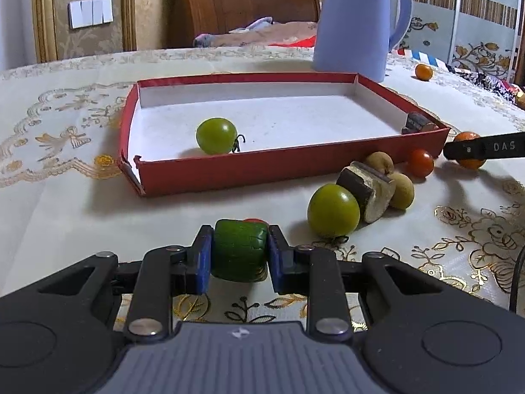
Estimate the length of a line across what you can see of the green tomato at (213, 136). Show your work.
Physical size ≈ 3.4 cm
Edges: (196, 136), (236, 136)
Size in the image = 236 - 196 = 40 px
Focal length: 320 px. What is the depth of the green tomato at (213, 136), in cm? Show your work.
Distance from the camera = focal length × physical size / size in the image = 320 × 3.4 / 40 = 27.2 cm
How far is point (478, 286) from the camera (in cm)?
14.6
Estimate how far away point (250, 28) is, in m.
1.57
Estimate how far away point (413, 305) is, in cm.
6.1
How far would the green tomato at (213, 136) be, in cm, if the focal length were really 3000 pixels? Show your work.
Distance from the camera = focal length × physical size / size in the image = 3000 × 3.4 / 40 = 255.0 cm
